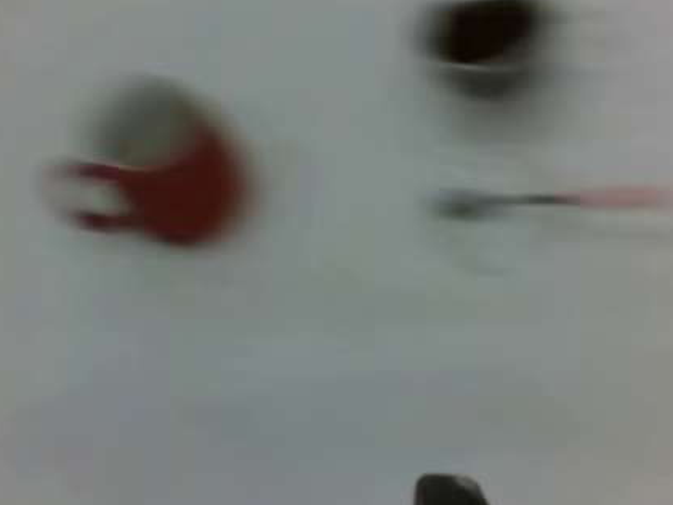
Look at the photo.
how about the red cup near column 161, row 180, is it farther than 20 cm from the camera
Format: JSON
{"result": true}
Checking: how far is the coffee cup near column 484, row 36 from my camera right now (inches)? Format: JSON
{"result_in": 23.4}
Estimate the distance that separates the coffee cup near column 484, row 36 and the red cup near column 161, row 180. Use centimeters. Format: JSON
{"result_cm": 21.2}
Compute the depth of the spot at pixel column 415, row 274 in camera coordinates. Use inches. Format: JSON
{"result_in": 23.4}
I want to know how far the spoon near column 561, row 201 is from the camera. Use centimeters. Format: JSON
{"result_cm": 59.3}
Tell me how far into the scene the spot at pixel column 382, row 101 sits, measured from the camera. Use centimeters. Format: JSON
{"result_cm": 67.6}
